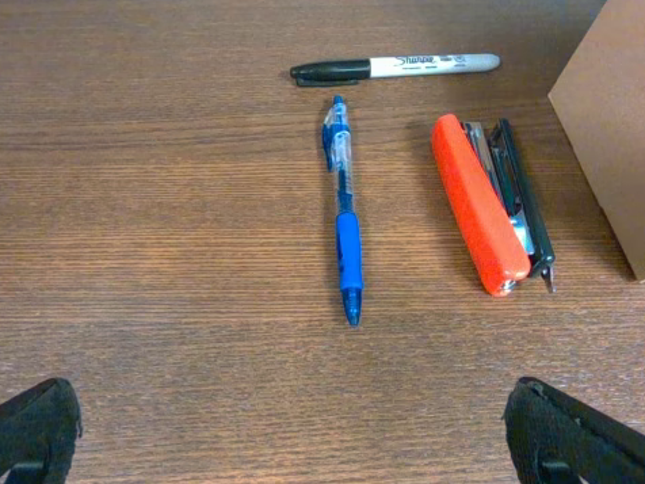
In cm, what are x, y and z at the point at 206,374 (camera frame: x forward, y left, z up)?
(19.0, 5.1, -5.8)

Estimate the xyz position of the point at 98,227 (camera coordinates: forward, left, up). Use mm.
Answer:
(225, 118, 8)

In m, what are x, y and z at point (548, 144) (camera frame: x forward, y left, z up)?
(0.268, -0.134, 0.058)

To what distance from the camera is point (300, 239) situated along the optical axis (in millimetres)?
227

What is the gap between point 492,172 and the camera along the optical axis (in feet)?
0.771

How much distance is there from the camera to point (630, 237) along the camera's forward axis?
22.7cm

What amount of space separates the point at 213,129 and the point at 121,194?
6.7 cm

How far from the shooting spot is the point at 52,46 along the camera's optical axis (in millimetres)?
296

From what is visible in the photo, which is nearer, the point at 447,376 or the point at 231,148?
the point at 447,376

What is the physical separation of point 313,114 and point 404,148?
0.060m

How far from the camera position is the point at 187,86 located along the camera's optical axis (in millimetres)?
281

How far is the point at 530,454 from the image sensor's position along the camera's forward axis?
0.290 ft

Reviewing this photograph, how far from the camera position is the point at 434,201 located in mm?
243

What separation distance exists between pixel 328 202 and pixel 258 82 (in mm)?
105

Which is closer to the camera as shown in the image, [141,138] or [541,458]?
[541,458]

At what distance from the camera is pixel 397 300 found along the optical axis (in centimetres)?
21.3

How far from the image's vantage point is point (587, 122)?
255 millimetres

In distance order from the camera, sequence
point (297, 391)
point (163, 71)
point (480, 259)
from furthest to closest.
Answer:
1. point (163, 71)
2. point (480, 259)
3. point (297, 391)

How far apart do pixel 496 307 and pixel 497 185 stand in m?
0.063

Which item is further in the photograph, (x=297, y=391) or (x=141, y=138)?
(x=141, y=138)

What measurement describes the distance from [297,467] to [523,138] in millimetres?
221

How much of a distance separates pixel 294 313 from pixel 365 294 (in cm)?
3.5

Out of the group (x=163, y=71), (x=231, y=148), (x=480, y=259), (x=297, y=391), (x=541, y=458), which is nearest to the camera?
(x=541, y=458)
